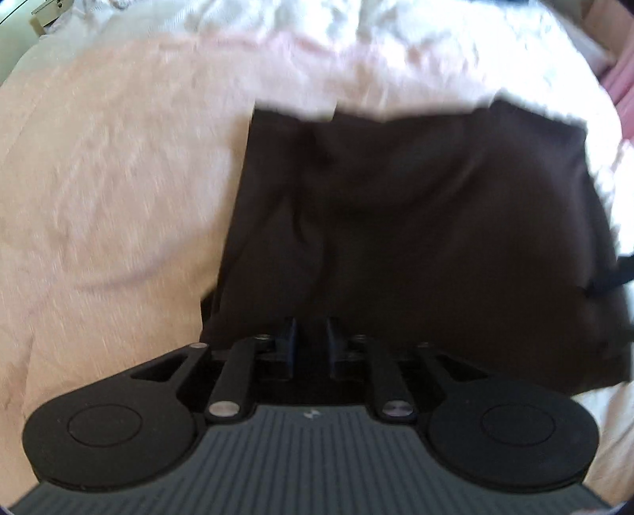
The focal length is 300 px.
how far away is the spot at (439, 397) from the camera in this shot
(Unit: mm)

69mm.

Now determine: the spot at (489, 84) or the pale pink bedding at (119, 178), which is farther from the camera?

The spot at (489, 84).

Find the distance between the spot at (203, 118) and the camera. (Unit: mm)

236mm.

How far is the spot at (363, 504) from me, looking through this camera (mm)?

39mm.

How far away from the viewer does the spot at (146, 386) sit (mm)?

68mm.

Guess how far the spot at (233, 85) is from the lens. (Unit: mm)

254mm.

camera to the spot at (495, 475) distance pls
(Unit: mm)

38mm.

